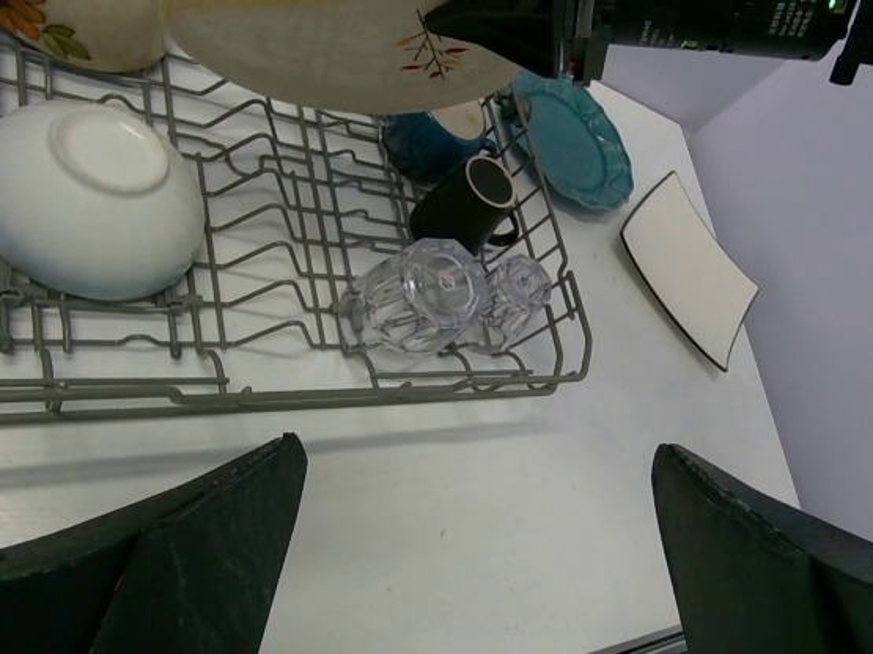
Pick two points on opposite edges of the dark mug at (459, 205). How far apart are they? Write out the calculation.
Physical size ≈ 8.6 cm
Edges: (416, 208), (515, 203)
Size in the image = √((515 − 416)² + (208 − 203)²) = 99 px
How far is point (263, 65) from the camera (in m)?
0.370
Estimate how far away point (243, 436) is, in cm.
39.7
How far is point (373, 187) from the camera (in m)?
0.533
